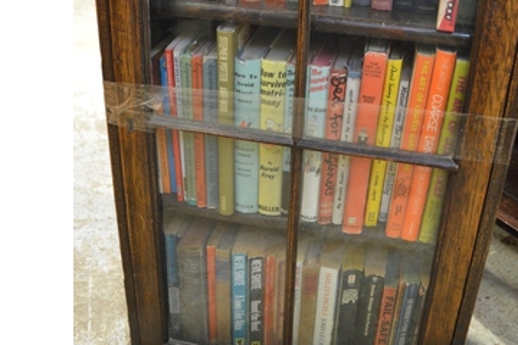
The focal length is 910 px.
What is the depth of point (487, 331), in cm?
126.9
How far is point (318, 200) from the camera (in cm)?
103.9
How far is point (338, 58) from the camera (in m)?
0.96
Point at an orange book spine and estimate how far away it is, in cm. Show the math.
Position in the image: (428, 141)
Opposite edges: (409, 240), (448, 51)
Apparent span = √((448 − 409)² + (240 − 51)²) = 193 px
Physical span ≈ 20.4 cm
Depth = focal length × physical span ÷ apparent span = 910 × 20.4 ÷ 193 = 96.2 cm
